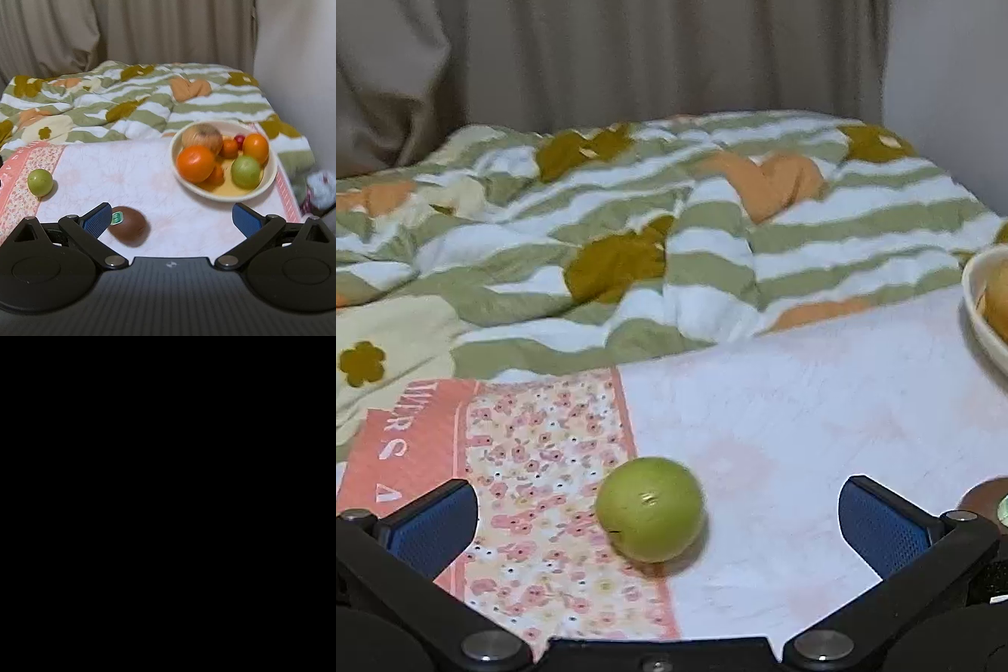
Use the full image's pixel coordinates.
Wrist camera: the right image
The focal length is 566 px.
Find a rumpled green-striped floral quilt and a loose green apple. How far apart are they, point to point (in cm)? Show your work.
Rumpled green-striped floral quilt: pixel (507, 251), depth ≈ 83.1 cm
Loose green apple: pixel (651, 509), depth ≈ 26.1 cm
Gap in the image plane ≈ 32.4 cm
Depth gap = 83.1 - 26.1 = 57.0 cm
Total distance = √(gap in the image plane² + depth gap²) = √(32.4² + 57.0²) = 65.6 cm
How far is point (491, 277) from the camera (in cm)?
79.5
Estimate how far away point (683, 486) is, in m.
0.271
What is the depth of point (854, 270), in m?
0.759
